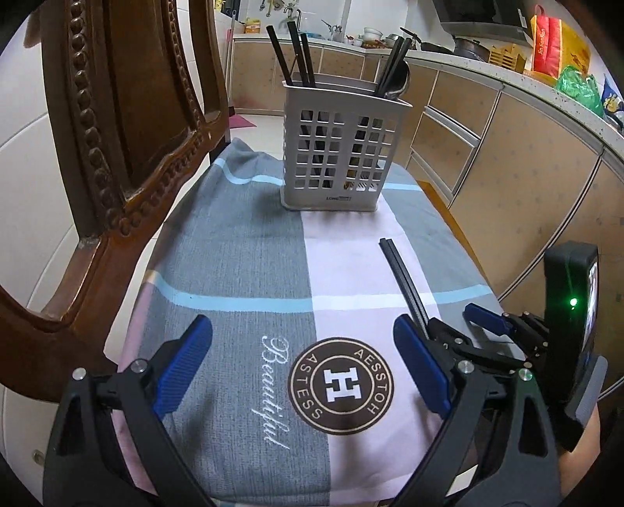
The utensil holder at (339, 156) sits 26 cm from the camera.
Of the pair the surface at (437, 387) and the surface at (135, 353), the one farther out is the surface at (135, 353).
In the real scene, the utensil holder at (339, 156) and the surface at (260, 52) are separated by 203 cm, point to point.
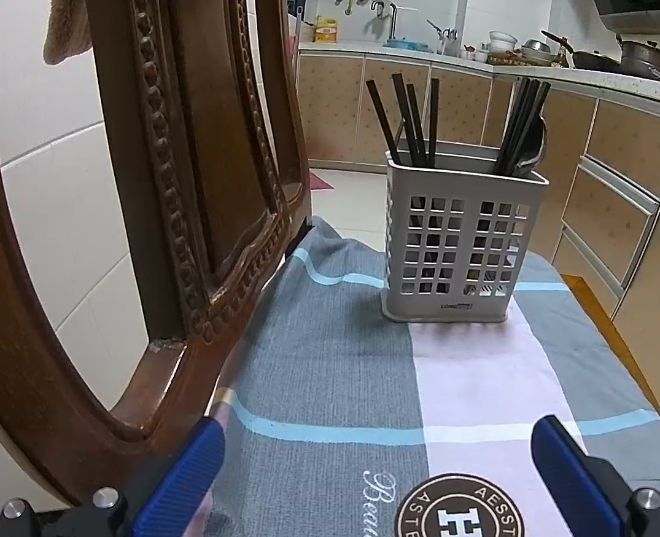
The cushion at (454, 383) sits 29 cm from the camera.
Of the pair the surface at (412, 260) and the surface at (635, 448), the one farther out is the surface at (412, 260).
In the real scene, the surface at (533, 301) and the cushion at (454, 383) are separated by 17 cm, point to point.
